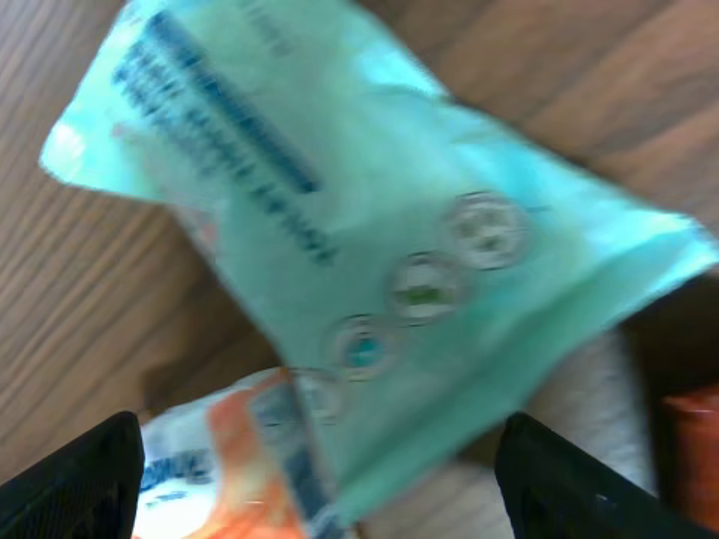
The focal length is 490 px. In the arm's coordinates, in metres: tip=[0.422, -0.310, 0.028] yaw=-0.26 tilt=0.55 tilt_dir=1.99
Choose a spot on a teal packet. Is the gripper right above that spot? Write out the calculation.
Teal packet: pixel (426, 255)
Going straight down, the gripper lands at: (310, 441)
Error right in the image ~ 0.022 m
Error up in the image ~ 0.037 m
Image right, in the arm's axes = (cos(yaw), sin(yaw)) = (cos(-0.26), sin(-0.26)) = (0.966, -0.257)
Image up, in the arm's axes = (-sin(yaw), cos(yaw)) = (0.257, 0.966)
Move = error right * image right + error up * image up = 0.022 * (0.966, -0.257) + 0.037 * (0.257, 0.966) = (0.031, 0.030) m
Target = tip + move = (0.422, -0.310) + (0.031, 0.030) = (0.453, -0.280) m
Distance to move = sqrt(0.031**2 + 0.030**2) = 0.043 m
Lined up (within 0.02 m)? 0.043 >= 0.02, so no
